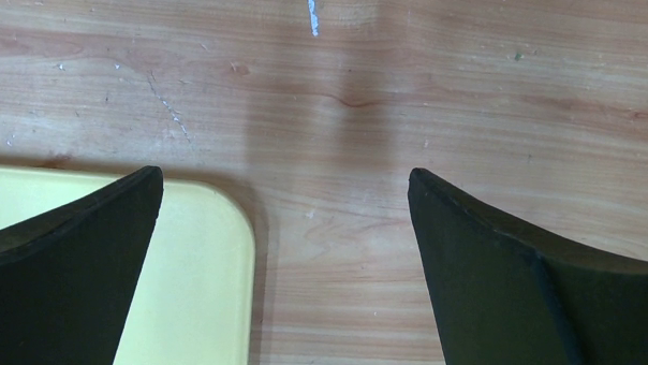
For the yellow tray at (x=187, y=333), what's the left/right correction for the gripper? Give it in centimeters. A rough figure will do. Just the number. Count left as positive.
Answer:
6
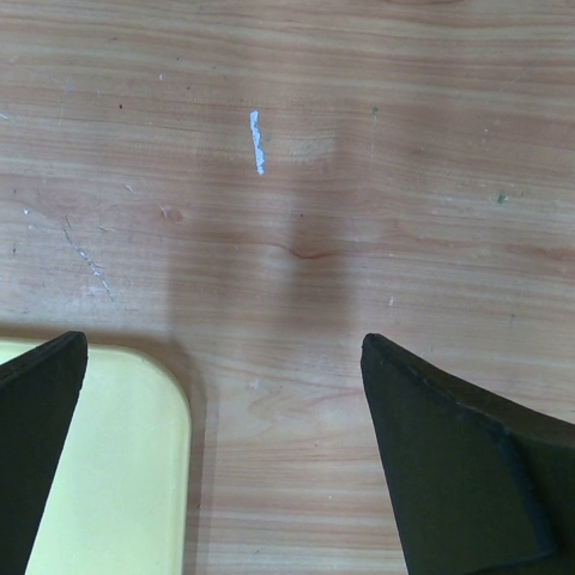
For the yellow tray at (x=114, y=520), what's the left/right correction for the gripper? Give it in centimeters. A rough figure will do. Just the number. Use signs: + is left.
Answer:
6
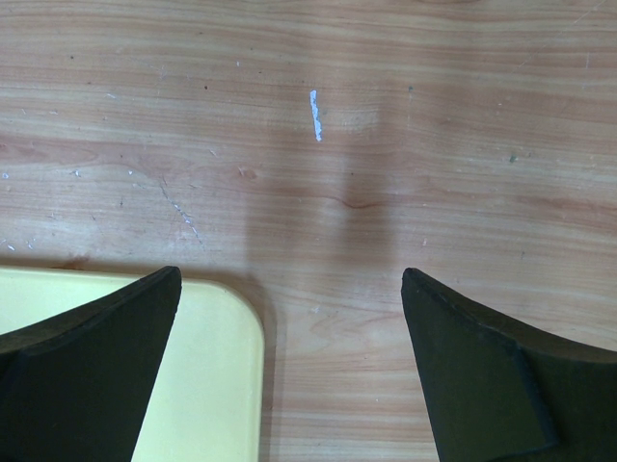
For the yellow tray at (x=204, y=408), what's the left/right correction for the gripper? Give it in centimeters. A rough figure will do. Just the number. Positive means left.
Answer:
5
